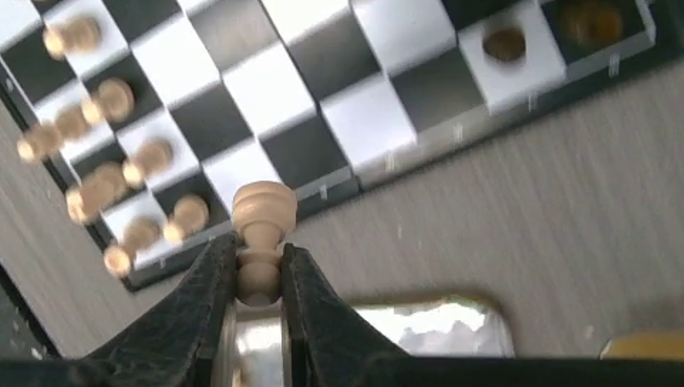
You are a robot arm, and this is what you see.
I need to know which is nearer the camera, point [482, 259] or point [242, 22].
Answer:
point [242, 22]
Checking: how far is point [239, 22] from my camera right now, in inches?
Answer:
10.2
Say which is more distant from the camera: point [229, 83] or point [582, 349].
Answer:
point [582, 349]
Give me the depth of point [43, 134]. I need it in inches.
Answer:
10.1
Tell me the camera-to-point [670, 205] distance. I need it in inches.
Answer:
11.2
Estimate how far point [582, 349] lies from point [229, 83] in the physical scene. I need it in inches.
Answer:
8.4
